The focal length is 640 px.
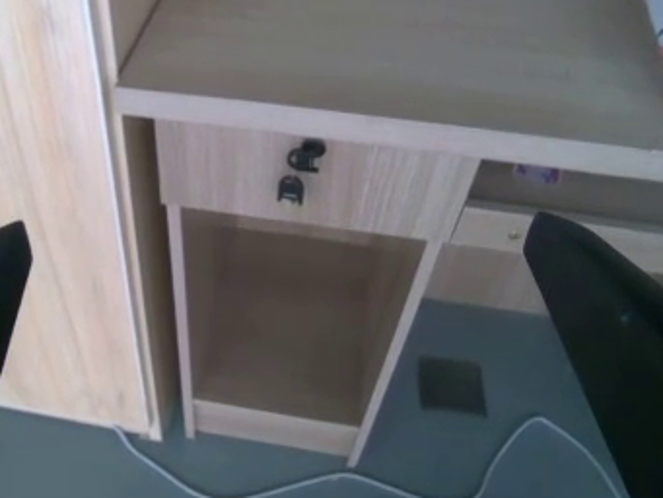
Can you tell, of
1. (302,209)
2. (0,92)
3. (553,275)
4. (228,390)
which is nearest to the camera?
(553,275)

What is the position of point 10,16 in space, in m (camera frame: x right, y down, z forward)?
(-0.228, -0.166, 0.429)

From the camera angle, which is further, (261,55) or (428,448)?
(428,448)

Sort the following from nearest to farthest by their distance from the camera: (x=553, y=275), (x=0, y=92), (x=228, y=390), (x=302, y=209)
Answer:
(x=553, y=275)
(x=0, y=92)
(x=302, y=209)
(x=228, y=390)

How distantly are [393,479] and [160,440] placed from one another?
0.34 metres

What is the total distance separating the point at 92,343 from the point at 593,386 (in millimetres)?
680

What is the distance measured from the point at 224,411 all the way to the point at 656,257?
545 millimetres

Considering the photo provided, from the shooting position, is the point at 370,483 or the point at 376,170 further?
the point at 370,483

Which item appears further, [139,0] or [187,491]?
[187,491]

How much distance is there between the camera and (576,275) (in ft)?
0.40

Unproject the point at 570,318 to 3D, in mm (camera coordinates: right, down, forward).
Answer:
(42, 13, 125)

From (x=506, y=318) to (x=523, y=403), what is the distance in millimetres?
157

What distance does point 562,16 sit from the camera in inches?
24.78

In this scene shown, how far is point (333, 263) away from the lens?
1046 millimetres

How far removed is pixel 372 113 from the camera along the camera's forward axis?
0.49 meters

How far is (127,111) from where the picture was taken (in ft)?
1.59

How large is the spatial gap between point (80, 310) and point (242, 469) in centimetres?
38.2

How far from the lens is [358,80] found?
0.52 m

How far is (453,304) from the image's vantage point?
116.9cm

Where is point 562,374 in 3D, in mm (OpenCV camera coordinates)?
(363, 205, 1125)

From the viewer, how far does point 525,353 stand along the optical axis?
1.13m

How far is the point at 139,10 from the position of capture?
1.684 ft

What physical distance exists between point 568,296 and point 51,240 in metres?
0.56
